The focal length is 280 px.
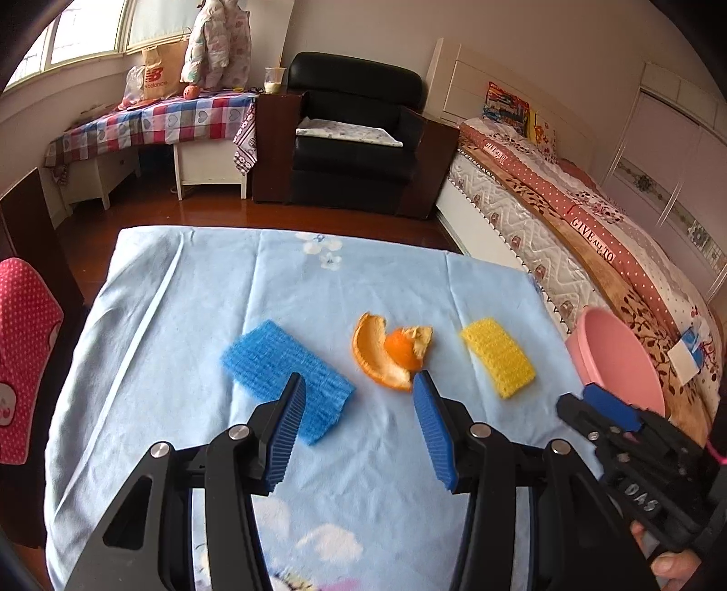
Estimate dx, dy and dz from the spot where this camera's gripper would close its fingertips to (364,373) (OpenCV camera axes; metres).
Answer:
(0.002, 0.015, 0.083)

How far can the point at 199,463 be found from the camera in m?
0.066

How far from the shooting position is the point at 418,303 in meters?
0.277

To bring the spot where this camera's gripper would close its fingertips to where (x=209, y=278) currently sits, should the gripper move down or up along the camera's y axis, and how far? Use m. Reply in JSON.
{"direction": "up", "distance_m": 0.064}

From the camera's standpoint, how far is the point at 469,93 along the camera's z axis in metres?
1.329

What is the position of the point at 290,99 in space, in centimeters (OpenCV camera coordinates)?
(-29.1, -84.6, 87.5)

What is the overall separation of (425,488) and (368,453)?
0.159ft

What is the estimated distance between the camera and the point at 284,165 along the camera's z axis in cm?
108.9

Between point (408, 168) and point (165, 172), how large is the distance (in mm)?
1517

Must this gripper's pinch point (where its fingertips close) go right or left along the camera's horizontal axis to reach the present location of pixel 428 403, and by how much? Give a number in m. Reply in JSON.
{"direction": "right", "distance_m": 0.025}

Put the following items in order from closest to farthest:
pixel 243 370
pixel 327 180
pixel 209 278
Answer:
pixel 243 370 → pixel 209 278 → pixel 327 180

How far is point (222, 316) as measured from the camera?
21.7 centimetres

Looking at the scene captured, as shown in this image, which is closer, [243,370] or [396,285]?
[243,370]

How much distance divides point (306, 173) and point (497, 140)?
91.3 centimetres

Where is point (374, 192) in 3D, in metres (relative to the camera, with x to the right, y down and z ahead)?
(0.059, -0.556, 1.252)

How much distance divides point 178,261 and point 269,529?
0.247 meters

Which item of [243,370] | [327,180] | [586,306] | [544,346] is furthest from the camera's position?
[327,180]

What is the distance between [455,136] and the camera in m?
1.074

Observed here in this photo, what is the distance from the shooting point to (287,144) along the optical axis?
101.8 cm

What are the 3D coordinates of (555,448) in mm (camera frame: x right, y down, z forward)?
(60, 43, 64)

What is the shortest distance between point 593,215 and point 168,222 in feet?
5.493

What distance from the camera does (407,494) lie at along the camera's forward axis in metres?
0.156

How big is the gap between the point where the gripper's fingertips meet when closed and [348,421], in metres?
0.071

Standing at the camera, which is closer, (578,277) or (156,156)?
(578,277)

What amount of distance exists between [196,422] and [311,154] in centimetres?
115.6

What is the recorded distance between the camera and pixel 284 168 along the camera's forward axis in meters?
1.102

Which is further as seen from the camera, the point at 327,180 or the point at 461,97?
the point at 461,97
